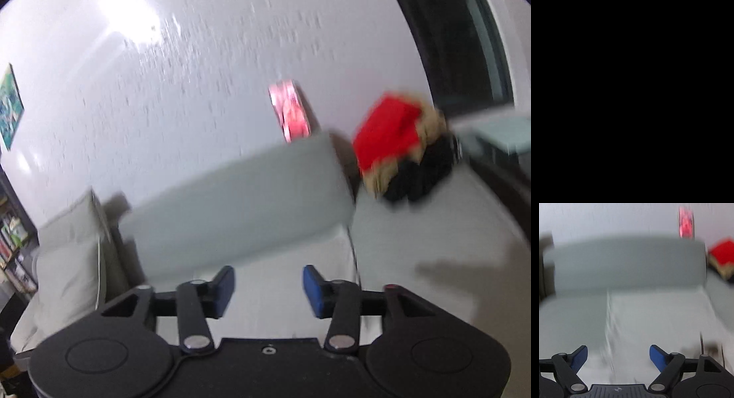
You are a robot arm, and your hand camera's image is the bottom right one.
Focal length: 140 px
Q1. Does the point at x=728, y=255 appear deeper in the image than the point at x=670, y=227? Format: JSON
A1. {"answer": false}

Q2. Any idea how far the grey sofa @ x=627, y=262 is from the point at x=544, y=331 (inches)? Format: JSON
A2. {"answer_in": 18.0}

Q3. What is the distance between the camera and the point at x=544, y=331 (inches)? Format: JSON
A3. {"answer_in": 16.3}

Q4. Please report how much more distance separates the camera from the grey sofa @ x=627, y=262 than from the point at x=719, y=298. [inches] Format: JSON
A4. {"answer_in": 3.9}

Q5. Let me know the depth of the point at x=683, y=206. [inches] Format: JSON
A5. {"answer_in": 22.7}

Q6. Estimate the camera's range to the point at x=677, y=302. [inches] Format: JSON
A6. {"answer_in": 21.3}

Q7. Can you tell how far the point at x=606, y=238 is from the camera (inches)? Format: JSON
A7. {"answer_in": 23.7}

